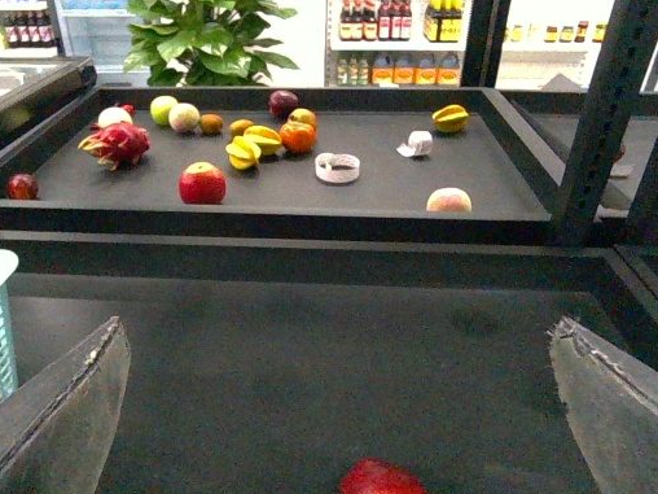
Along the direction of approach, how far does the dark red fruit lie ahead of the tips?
8.1 inches
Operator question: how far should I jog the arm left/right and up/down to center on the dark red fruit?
3.3 inches right; 15.4 inches down
